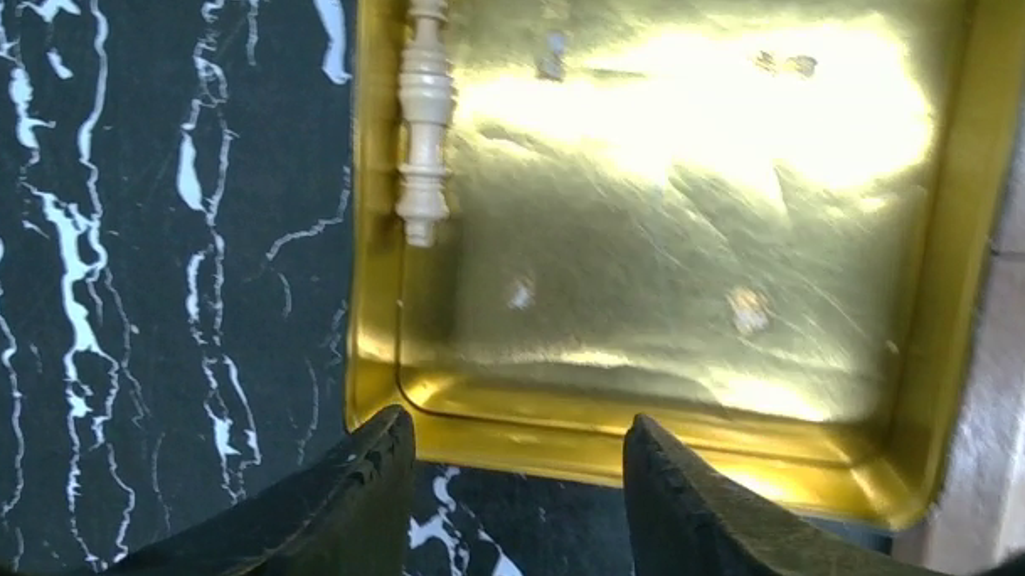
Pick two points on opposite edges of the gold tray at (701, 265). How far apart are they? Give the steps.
Real size ~ 17.3 cm
Edge pixels: (357, 207), (988, 228)
Size in pixels = sqrt((988 - 357)**2 + (228 - 207)**2) = 631 px
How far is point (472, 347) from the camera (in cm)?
25.8
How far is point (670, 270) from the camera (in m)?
0.240
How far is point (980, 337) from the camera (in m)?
0.208
